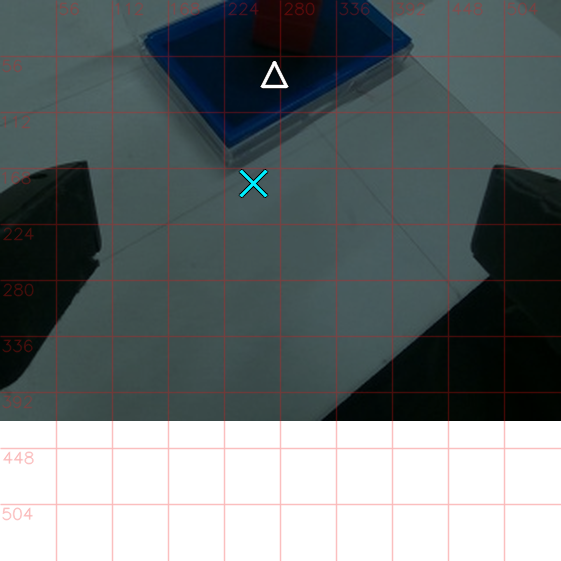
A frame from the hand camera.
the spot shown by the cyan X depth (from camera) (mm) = 193
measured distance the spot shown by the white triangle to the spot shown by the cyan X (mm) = 62
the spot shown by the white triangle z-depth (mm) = 206
